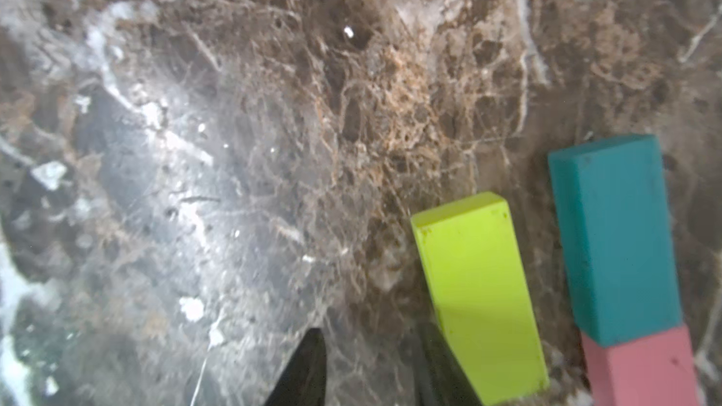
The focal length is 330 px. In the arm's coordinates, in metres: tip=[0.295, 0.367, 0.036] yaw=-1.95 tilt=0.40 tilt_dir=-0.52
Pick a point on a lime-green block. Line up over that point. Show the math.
Lime-green block: at (476, 297)
Spot straight below the gripper: (369, 304)
Error right in the image ≈ 0.033 m
Error up in the image ≈ 0.009 m
Image right, in the arm's axes = (cos(yaw), sin(yaw)) = (cos(-1.95), sin(-1.95)) = (-0.370, -0.929)
Image up, in the arm's axes = (-sin(yaw), cos(yaw)) = (0.929, -0.370)
Move = error right * image right + error up * image up = 0.033 * (-0.370, -0.929) + 0.009 * (0.929, -0.370) = (-0.004, -0.034) m
Target = tip + move = (0.295, 0.367) + (-0.004, -0.034) = (0.291, 0.333) m
Distance to move = sqrt((-0.004)^2 + (-0.034)^2) = 0.034 m
Lined up already (within 0.02 m)? 0.034 >= 0.02, so no
